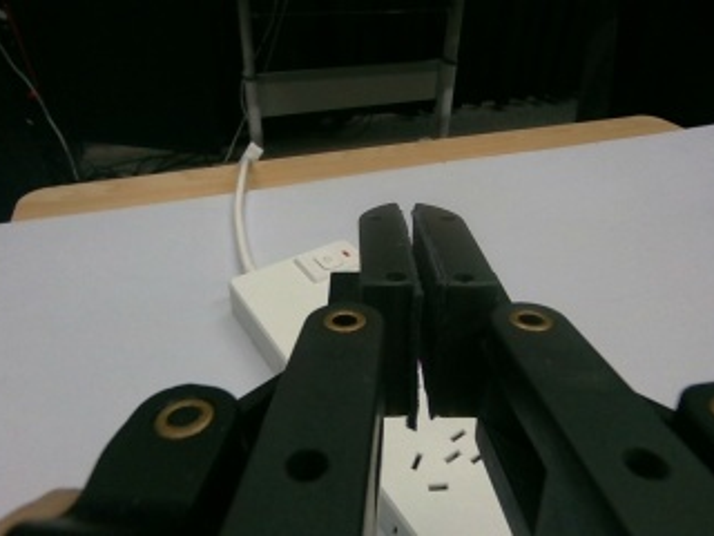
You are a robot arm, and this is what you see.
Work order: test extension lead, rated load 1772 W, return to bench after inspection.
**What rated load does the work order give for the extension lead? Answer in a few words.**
1772 W

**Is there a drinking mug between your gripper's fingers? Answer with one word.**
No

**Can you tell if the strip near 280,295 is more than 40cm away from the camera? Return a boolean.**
false

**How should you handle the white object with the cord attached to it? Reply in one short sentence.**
Grip it by its plastic body rather than pulling on the cord, and keep metal out of the socket slots.

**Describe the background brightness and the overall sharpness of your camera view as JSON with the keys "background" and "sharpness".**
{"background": "dark", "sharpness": "slightly soft"}

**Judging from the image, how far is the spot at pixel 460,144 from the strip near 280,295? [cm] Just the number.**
37.2

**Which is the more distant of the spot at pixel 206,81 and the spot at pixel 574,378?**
spot at pixel 206,81

